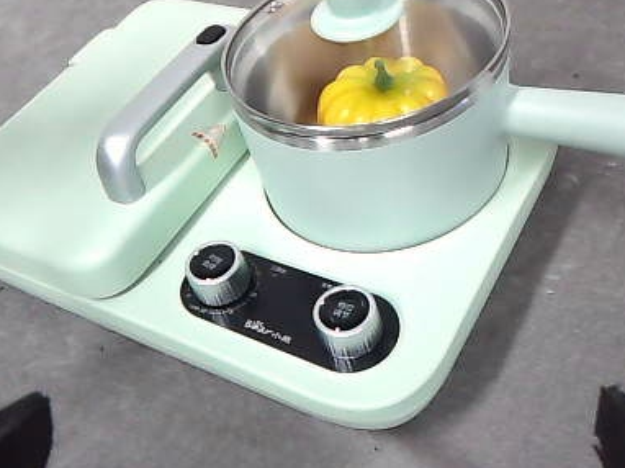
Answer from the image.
> Sweeping your eyes right to left across the picture, which one do you see second, the yellow pumpkin or the curved grey griddle handle?
A) the yellow pumpkin B) the curved grey griddle handle
B)
> Counting pixel columns from the left edge, does the yellow pumpkin sit in a lower-numbered column than the curved grey griddle handle?
A) no B) yes
A)
